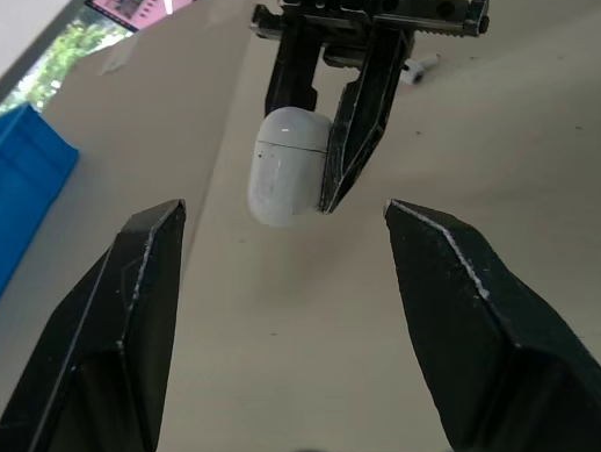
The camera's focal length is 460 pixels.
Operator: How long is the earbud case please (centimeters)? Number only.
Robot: 5.0
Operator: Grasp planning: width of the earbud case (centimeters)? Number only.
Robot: 3.0
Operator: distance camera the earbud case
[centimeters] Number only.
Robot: 18.7
